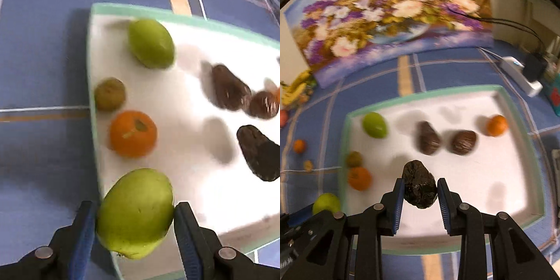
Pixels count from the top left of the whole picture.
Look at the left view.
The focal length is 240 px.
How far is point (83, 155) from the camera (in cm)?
18.2
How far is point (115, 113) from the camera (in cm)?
19.2
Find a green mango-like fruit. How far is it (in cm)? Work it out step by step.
Location: (134, 201)
Edges: (102, 200), (171, 224)
Size in pixels = sqrt((171 - 102)**2 + (224 - 200)**2) = 73 px
True size ~ 3.6 cm
Distance = focal length * true size / size in pixels = 240 * 3.6 / 73 = 11.8 cm
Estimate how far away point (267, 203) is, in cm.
22.5
